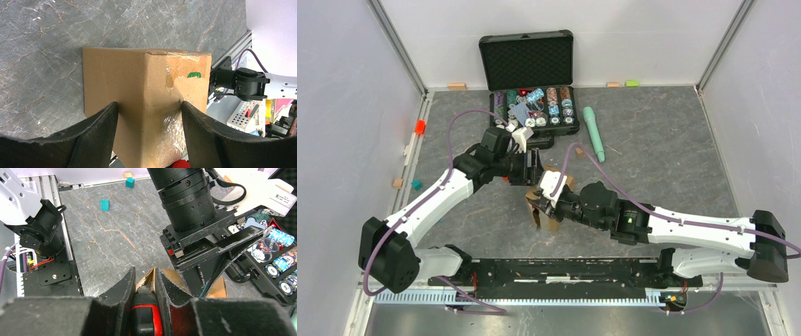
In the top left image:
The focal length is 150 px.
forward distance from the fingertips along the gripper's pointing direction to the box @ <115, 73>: 0.9 inches
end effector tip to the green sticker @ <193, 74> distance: 2.1 inches
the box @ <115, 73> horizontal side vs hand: left
